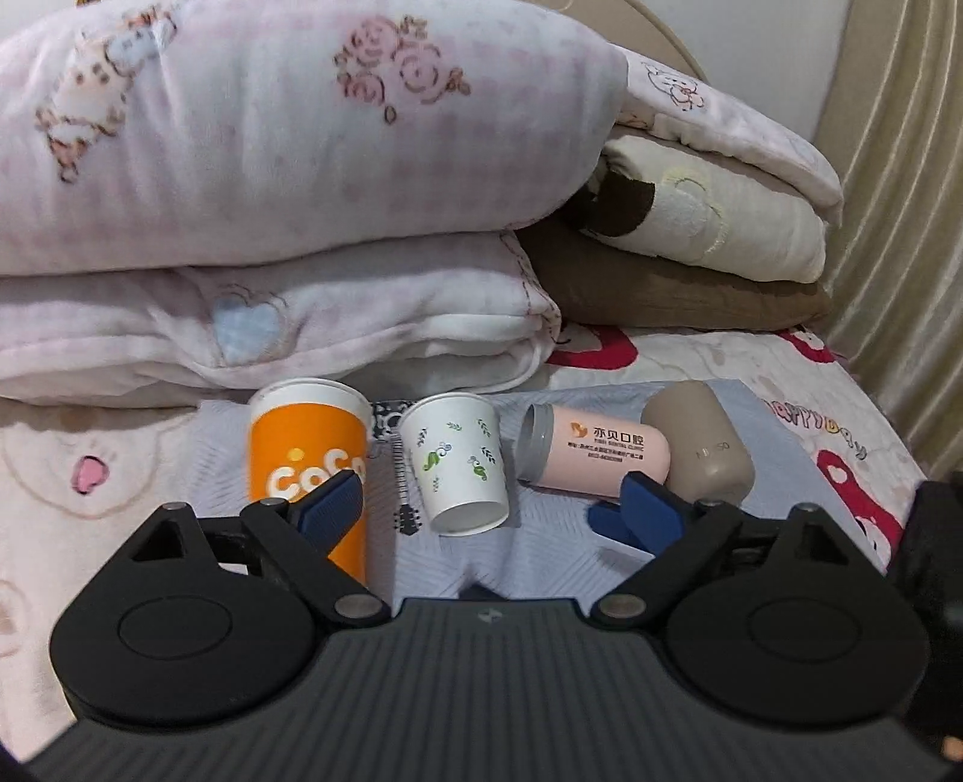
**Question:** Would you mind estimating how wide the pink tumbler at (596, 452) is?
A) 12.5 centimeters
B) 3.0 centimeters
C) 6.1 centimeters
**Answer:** C) 6.1 centimeters

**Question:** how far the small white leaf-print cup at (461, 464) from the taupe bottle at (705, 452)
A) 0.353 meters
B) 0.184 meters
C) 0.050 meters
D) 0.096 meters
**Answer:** B) 0.184 meters

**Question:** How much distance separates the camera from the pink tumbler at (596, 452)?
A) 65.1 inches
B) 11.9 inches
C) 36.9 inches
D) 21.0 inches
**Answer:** B) 11.9 inches

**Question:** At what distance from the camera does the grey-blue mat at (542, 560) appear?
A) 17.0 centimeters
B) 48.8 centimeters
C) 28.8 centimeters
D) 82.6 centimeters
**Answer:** C) 28.8 centimeters

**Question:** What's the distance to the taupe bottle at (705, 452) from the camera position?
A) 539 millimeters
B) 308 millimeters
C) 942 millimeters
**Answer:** B) 308 millimeters

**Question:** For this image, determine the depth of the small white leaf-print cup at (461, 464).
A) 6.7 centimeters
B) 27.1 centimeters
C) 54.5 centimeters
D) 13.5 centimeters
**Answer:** B) 27.1 centimeters

